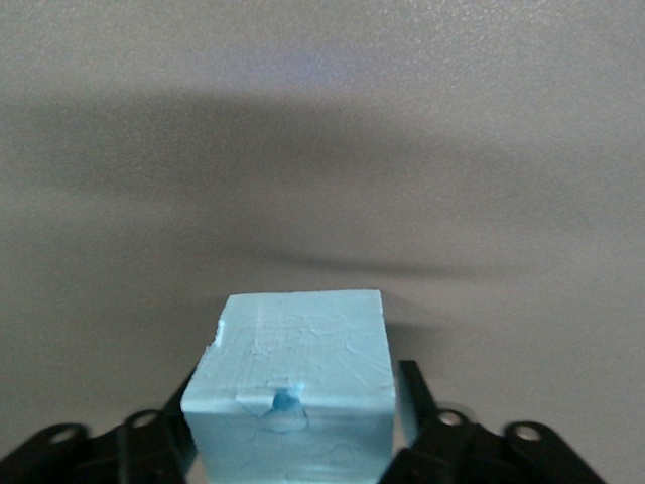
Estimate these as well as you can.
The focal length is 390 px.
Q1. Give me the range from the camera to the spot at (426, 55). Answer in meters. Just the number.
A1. 0.125

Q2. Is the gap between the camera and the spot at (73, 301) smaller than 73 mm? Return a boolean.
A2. False

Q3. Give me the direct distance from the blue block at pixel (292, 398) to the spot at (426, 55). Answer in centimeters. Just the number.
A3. 11.3

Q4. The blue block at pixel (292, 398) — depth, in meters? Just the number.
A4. 0.109

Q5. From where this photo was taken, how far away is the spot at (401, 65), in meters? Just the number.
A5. 0.126

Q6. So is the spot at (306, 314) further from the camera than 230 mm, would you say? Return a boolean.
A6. False

